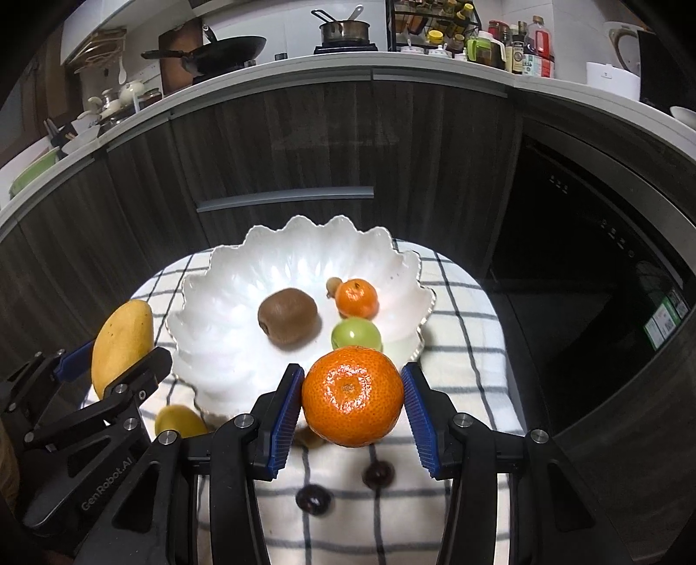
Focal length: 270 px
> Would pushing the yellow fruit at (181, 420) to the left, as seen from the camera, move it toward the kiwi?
No.
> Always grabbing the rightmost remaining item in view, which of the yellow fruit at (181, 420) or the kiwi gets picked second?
The yellow fruit.
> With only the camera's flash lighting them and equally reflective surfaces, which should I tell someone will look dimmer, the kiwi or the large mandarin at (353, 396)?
The kiwi.
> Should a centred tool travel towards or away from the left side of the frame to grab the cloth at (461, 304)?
Away from.
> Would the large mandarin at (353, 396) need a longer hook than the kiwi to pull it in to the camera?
No.
